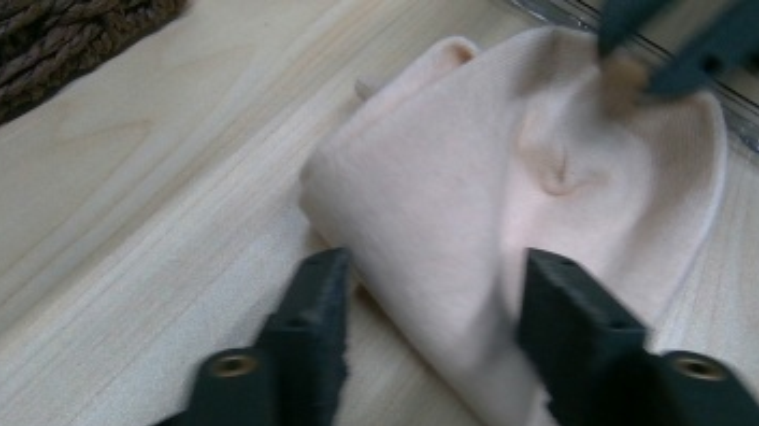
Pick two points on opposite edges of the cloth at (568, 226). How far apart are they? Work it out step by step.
Actual size ≈ 7.7 cm
Edge pixels: (417, 61), (654, 321)
Apparent size = √((654 - 417)² + (321 - 61)²) = 352 px
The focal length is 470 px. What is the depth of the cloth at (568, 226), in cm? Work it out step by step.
Distance from the camera = focal length × actual size / apparent size = 470 × 7.7 / 352 = 10.3 cm
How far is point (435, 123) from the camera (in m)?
0.097
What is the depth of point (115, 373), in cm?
10.2
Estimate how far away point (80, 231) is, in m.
0.114
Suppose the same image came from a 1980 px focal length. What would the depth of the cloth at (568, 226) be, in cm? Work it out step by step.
Distance from the camera = focal length × actual size / apparent size = 1980 × 7.7 / 352 = 43.3 cm
